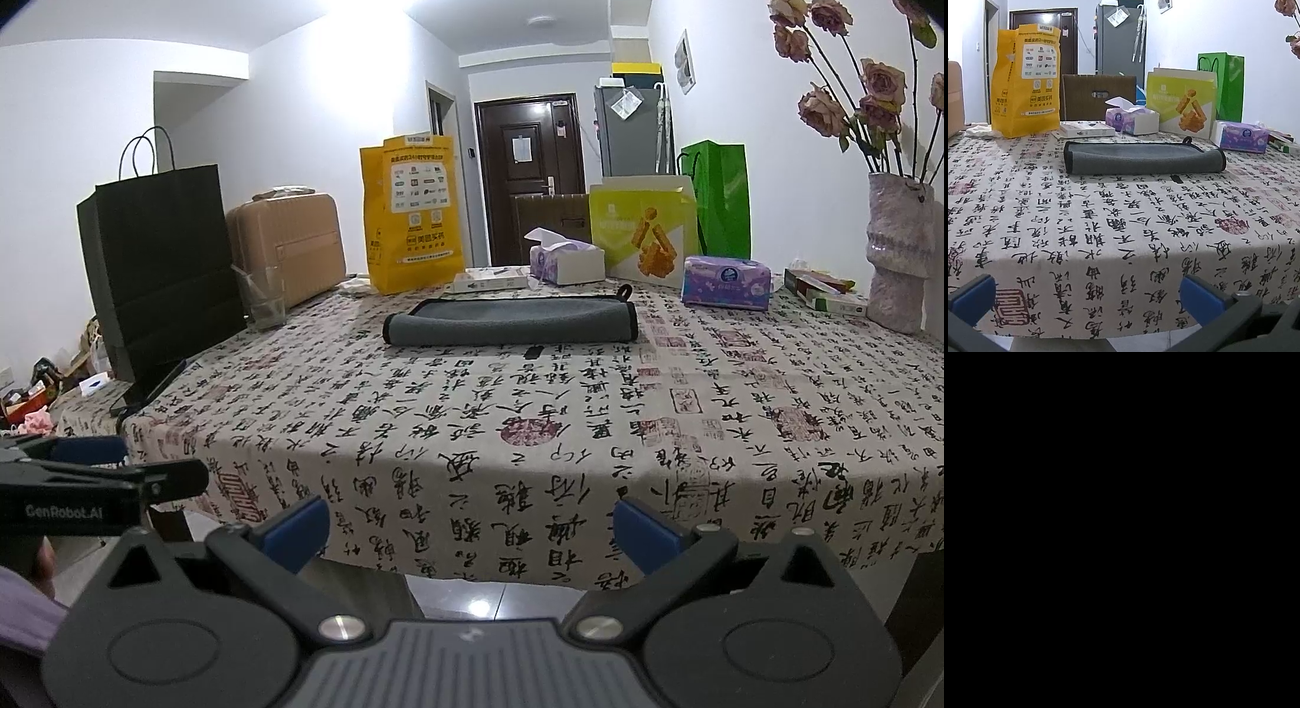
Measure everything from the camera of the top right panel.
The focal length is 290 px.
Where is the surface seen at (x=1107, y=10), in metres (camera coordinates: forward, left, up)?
(2.977, 0.135, 1.921)

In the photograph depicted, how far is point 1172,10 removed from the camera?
2198 mm

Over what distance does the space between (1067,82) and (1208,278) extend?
135.1 centimetres

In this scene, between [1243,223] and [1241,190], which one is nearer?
[1243,223]

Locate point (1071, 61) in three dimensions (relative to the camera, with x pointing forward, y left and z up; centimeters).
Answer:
(461.3, 84.2, 195.7)

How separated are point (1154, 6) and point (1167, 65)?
0.794m

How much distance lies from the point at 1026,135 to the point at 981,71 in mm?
3057

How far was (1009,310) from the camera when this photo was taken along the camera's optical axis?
0.255m

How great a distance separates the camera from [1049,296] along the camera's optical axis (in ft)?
0.850

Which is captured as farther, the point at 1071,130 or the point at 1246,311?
the point at 1071,130

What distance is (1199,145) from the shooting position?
0.722 metres

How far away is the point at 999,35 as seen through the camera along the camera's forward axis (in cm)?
64.7

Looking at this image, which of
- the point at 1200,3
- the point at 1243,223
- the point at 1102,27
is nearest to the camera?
the point at 1243,223

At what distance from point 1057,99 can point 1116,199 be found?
50.8 centimetres

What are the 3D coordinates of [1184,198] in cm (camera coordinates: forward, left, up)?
(40.4, -8.6, -3.0)

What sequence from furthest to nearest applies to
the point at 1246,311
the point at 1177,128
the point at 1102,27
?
the point at 1102,27 → the point at 1177,128 → the point at 1246,311

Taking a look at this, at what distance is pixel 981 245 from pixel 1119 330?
17.5cm

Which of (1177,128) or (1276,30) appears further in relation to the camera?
(1276,30)

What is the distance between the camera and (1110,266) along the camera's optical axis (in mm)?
260

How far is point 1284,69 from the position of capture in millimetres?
1028

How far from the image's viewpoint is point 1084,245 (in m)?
0.276

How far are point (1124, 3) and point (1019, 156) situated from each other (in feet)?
10.473

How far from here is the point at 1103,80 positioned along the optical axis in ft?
4.834
